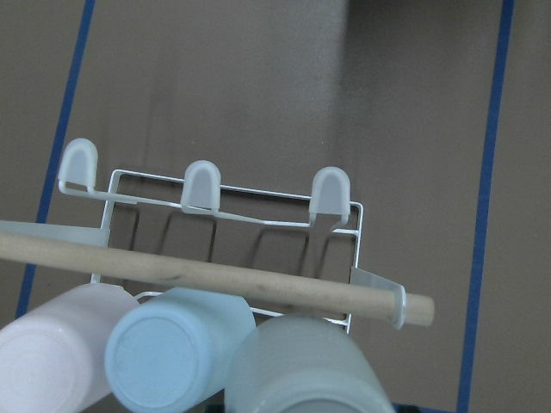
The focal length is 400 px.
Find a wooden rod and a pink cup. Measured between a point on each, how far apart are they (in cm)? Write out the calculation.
Wooden rod: pixel (216, 277), depth ~ 18.5 cm
Pink cup: pixel (60, 345), depth ~ 19.9 cm
Offset across the image ~ 8.9 cm
Depth offset = 19.9 - 18.5 = 1.4 cm
Total distance = sqrt(offset across the image**2 + depth offset**2) = sqrt(8.9**2 + 1.4**2) = 9.0 cm
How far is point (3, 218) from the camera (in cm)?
37.3
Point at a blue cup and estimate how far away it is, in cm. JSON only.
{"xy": [173, 356], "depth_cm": 19.5}
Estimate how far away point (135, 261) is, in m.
0.188
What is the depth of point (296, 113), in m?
0.372
